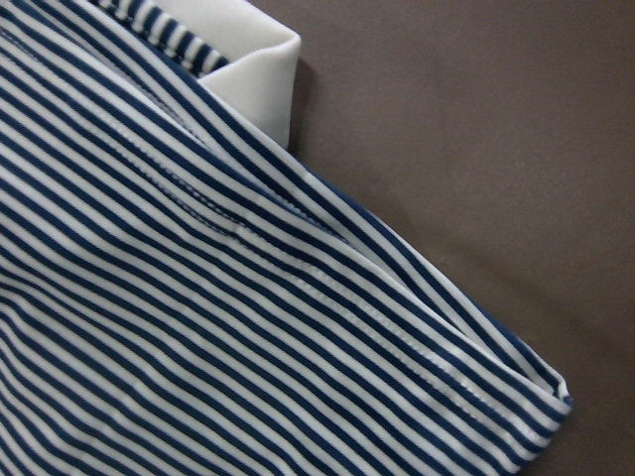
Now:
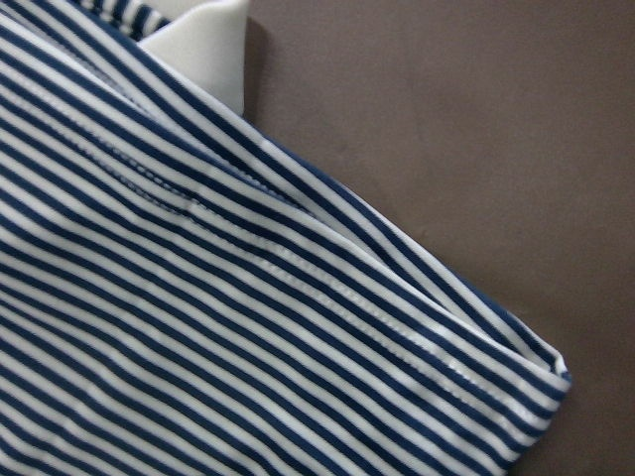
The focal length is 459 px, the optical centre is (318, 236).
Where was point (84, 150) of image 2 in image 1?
[145, 173]
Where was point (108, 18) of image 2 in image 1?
[172, 54]
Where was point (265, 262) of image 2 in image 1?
[300, 281]
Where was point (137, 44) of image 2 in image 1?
[199, 81]
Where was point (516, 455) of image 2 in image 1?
[517, 468]
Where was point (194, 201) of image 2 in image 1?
[241, 225]
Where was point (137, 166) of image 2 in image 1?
[193, 191]
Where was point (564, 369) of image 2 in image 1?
[566, 393]
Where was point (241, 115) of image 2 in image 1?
[287, 148]
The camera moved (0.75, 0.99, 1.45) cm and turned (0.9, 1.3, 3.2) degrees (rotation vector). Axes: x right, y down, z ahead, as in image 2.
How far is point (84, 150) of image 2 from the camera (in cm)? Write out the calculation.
Same point in image 1: (145, 173)
Lens distortion: small
Without the rotation = (145, 173) rotated by (-0.9, -1.3, -3.2) degrees = (130, 190)
Parallax in x = 130 - 84 = 46 px
Pixels from centre = 130 - 318 = -188 px
Depth = (focal length · move right - pixels from centre · move ahead) / parallax = (459 · 0.75 - (-188) · 1.45) / 46 = (344.25 - (-272.6)) / 46 = 616.85 / 46 = 13.4 cm
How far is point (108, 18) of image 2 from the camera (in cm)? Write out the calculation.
Same point in image 1: (172, 54)
Lens distortion: small
Without the rotation = (172, 54) rotated by (-0.9, -1.3, -3.2) degrees = (152, 70)
Parallax in y = 70 - 18 = 52 px
Pixels from centre = 70 - 236 = -166 px
Depth = (focal length · move down - pixels from centre · move ahead) / parallax = (459 · 0.99 - (-166) · 1.45) / 52 = (454.41 - (-240.7)) / 52 = 695.11 / 52 = 13.4 cm
